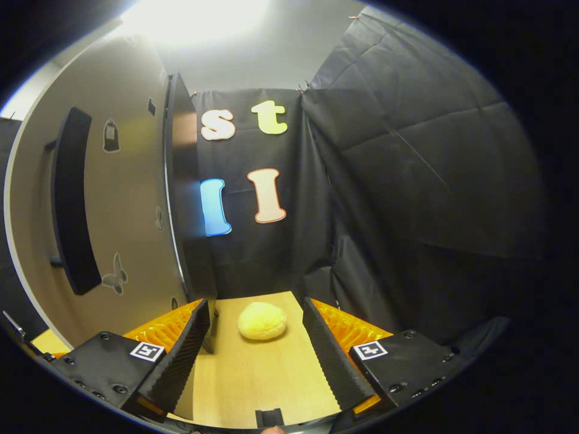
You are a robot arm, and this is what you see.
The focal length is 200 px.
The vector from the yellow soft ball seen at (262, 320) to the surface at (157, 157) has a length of 20.7 in.
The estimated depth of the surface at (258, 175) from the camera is 36.9 in.
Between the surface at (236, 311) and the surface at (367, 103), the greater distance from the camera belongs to the surface at (236, 311).
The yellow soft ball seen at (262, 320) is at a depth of 18.5 in.
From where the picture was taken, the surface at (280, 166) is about 38.5 in away.
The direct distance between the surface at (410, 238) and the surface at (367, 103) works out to 20.5 in.
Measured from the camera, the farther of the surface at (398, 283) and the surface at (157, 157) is the surface at (398, 283).
